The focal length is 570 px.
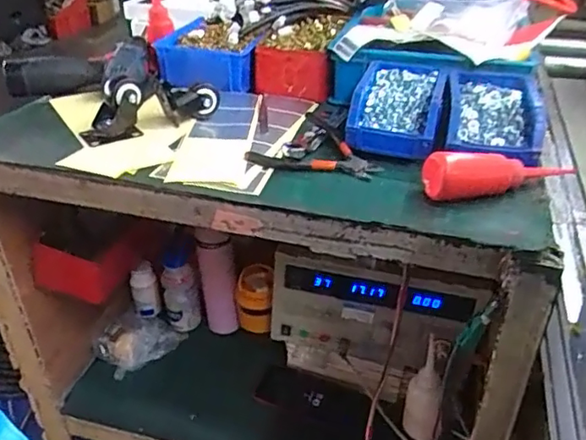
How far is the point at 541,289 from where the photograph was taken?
1.722ft

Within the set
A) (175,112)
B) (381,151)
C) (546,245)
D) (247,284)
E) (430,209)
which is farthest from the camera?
(247,284)

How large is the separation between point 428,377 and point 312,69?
0.486m

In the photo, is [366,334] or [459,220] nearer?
[459,220]

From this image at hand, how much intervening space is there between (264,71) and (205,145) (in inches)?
8.41

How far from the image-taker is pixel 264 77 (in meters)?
0.865

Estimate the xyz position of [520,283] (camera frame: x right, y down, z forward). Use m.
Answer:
(0.212, 0.059, 0.530)

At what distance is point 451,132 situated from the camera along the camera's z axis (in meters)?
0.636

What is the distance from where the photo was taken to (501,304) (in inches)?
21.93

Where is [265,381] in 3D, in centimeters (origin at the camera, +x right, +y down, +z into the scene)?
(-4.7, 26.9, 94.5)

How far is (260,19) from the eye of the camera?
0.911 metres

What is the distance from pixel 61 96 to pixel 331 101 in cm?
39.6

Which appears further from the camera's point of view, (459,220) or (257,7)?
(257,7)

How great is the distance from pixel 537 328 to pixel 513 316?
0.077 feet

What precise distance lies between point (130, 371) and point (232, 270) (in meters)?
0.251

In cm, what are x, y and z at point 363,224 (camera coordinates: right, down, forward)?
(6.8, 0.4, 55.2)

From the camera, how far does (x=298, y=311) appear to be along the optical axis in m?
0.924

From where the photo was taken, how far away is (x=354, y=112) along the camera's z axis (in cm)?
66.4

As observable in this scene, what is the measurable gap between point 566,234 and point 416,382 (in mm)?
370

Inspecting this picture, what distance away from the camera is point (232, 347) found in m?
1.020

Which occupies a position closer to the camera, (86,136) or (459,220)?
(459,220)

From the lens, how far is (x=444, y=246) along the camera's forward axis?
0.543 metres

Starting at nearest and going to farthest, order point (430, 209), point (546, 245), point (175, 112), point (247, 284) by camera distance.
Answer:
point (546, 245), point (430, 209), point (175, 112), point (247, 284)
